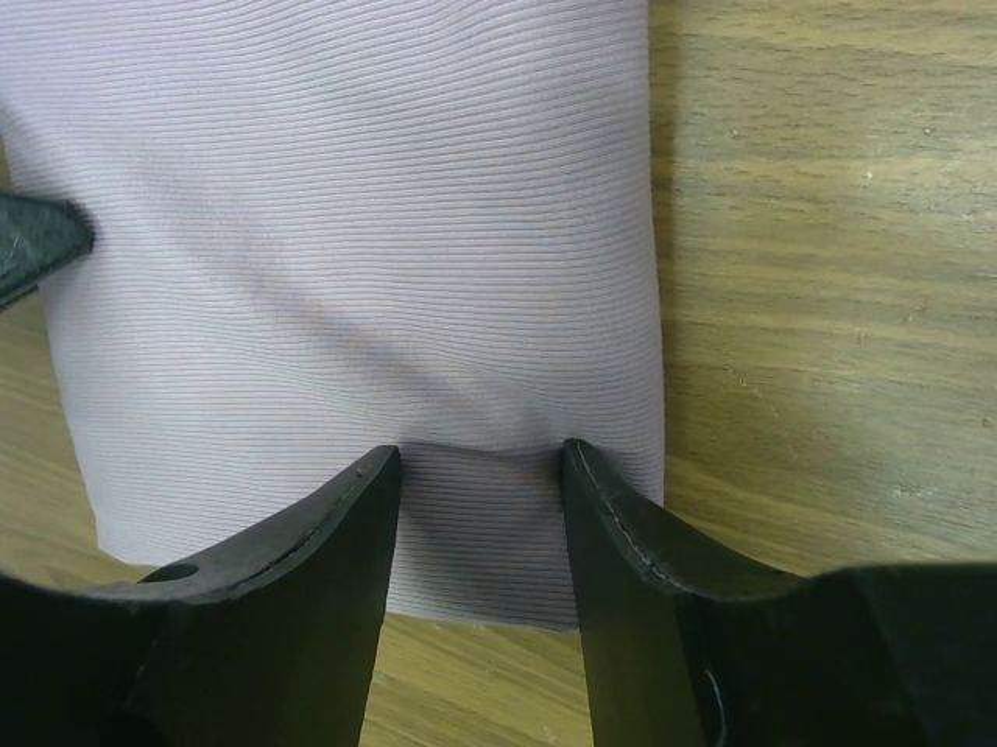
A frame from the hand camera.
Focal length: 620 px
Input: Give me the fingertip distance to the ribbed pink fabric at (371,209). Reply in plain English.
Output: Something like 2.5in.
